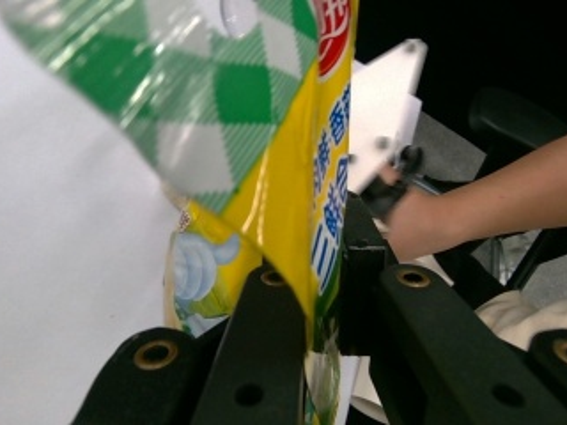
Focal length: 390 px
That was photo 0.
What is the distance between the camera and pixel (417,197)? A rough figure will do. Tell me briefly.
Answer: The range from the camera to pixel (417,197) is 0.32m.
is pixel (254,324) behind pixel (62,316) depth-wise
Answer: No.
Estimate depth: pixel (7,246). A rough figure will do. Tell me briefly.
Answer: The depth of pixel (7,246) is 0.26m.
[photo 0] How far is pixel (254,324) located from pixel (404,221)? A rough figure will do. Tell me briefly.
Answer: Pixel (254,324) and pixel (404,221) are 0.26m apart.
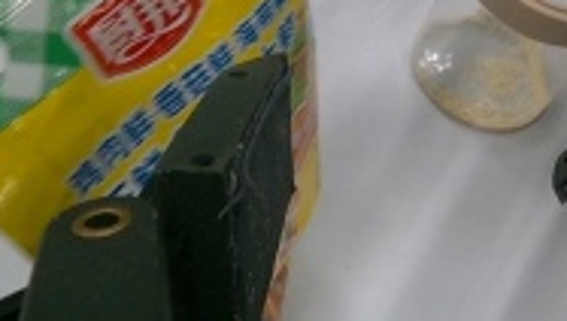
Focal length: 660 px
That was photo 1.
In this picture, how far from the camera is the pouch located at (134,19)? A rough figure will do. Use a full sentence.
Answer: Seen from the camera, the pouch located at (134,19) lies at a depth of 0.12m.
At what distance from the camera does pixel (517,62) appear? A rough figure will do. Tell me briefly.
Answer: The distance from the camera to pixel (517,62) is 0.28m.
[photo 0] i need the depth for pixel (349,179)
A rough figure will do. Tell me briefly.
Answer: The image puts pixel (349,179) at a depth of 0.19m.
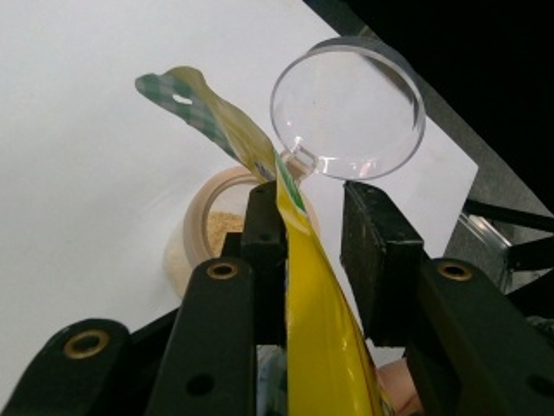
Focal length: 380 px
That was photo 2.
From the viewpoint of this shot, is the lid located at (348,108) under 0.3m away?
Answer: Yes.
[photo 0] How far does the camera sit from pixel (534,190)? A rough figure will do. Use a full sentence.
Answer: The distance from the camera to pixel (534,190) comes out to 0.32m.
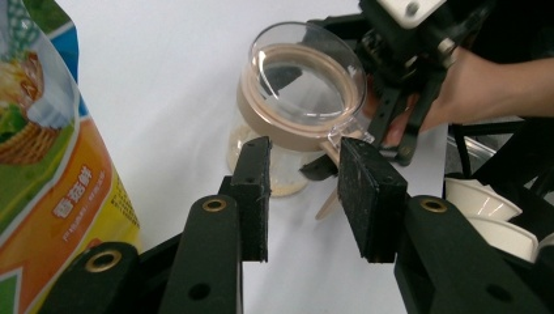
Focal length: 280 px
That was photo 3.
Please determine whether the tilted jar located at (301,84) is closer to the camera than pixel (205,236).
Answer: No.
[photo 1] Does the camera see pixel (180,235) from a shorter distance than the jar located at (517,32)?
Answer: Yes.
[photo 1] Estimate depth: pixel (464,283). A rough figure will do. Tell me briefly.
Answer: Pixel (464,283) has a depth from the camera of 0.29m.
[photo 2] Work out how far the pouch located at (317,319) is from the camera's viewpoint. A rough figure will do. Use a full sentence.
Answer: In camera coordinates, the pouch located at (317,319) has a depth of 0.07m.
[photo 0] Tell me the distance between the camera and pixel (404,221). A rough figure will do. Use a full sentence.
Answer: Relative to the camera, pixel (404,221) sits at a depth of 0.31m.
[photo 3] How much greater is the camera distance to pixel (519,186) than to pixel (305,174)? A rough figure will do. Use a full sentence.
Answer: The distance from the camera to pixel (519,186) exceeds that to pixel (305,174) by 0.14m.
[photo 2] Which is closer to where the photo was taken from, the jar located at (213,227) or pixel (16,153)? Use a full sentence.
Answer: Between pixel (16,153) and the jar located at (213,227), the nearer to the camera turns out to be the jar located at (213,227).
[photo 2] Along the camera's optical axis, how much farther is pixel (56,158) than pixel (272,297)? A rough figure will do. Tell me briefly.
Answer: Along the optical axis, pixel (56,158) lies beyond pixel (272,297) by 0.18m.
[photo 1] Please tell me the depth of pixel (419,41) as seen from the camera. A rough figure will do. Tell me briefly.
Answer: The camera is separated from pixel (419,41) by 0.34m.
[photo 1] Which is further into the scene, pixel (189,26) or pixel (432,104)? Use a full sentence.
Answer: Depth comparison of pixel (189,26) and pixel (432,104): the farther is pixel (432,104).
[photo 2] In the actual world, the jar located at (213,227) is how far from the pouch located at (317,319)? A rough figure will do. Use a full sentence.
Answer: The jar located at (213,227) and the pouch located at (317,319) sit about 0.15m from each other.
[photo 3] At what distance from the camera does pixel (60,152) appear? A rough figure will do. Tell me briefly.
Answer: The depth of pixel (60,152) is 0.09m.
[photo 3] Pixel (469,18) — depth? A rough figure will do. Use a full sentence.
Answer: From where the picture was taken, pixel (469,18) is about 0.16m away.
